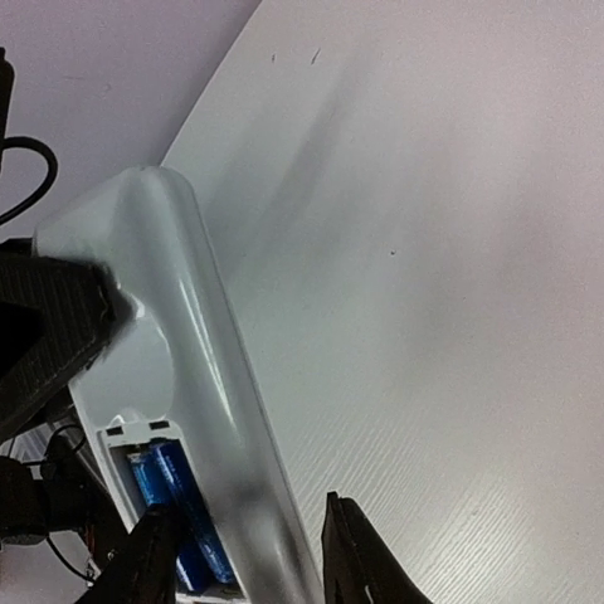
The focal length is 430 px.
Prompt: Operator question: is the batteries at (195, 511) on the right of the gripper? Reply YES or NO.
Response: NO

